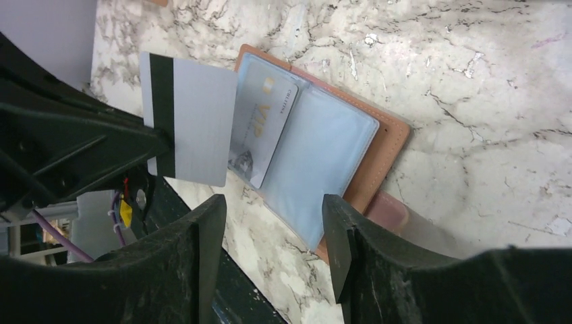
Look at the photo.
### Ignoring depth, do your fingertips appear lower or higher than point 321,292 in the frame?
higher

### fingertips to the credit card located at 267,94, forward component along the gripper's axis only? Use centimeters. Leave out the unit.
9.7

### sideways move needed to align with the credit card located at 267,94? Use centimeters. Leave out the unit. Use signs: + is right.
-0.7

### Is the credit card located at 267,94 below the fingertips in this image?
no

